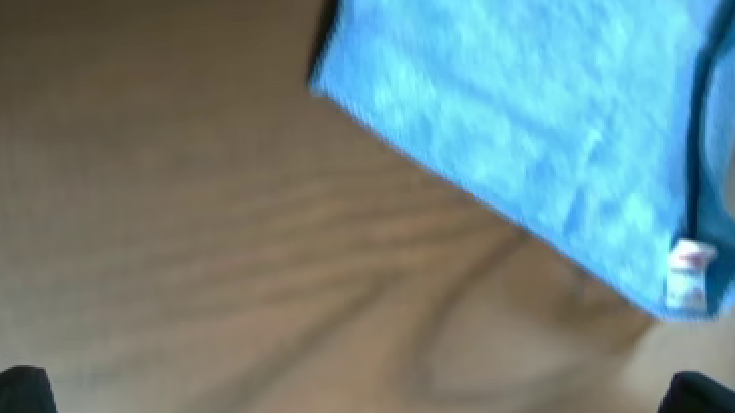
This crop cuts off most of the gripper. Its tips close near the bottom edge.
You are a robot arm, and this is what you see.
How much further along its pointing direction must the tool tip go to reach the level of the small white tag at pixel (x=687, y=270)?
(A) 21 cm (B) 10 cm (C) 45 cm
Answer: A
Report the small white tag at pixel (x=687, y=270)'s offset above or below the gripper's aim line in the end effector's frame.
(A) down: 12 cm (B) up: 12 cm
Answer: A
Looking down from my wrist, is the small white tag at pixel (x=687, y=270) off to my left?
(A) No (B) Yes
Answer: A
